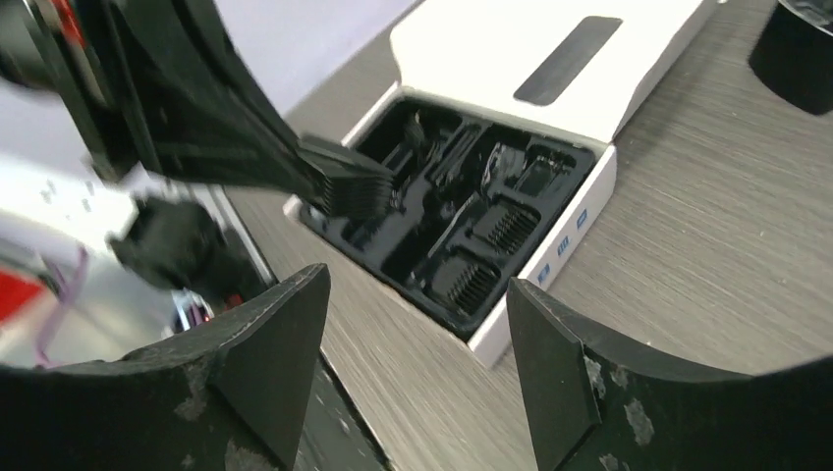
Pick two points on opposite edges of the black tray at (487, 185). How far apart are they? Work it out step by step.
True size ≈ 19.5 cm
Edge pixels: (381, 280), (496, 123)
Size in pixels = √((496 − 381)² + (280 − 123)²) = 195 px
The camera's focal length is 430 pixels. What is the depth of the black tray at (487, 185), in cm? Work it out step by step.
Depth = focal length × true size / size in pixels = 430 × 19.5 / 195 = 43.0 cm
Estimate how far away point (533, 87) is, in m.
0.423
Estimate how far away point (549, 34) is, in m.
0.466
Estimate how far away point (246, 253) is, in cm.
54.5
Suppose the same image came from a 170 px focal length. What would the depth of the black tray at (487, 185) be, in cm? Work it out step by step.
Depth = focal length × true size / size in pixels = 170 × 19.5 / 195 = 17.0 cm
